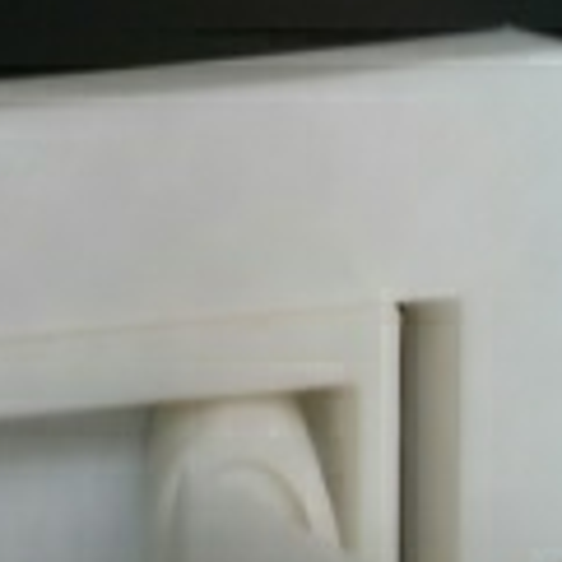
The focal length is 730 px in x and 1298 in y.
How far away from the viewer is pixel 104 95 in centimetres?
10.4

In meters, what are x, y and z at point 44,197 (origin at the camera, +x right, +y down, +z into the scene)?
(-0.034, -0.007, 0.104)

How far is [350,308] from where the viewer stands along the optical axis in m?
0.113

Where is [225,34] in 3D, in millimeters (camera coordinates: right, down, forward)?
(-10, -25, 133)

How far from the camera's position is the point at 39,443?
134mm

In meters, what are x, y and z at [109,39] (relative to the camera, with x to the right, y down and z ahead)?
(-0.031, -0.025, 0.130)

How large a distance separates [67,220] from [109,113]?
0.011m

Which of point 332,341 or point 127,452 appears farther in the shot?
point 127,452

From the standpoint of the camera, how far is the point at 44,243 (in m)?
0.105

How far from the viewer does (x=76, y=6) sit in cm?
12.8

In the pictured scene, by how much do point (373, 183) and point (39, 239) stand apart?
1.96 inches

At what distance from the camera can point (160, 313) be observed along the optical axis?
109 mm

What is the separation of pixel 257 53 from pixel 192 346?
0.039 metres

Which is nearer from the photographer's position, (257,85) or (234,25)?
(257,85)

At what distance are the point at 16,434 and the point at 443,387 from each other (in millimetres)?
76

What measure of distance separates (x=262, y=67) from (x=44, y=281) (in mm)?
41

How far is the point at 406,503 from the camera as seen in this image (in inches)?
4.70

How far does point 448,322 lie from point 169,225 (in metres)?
0.043

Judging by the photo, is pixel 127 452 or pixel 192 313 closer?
pixel 192 313

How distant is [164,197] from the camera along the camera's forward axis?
0.106 metres

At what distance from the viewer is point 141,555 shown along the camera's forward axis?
5.50 inches
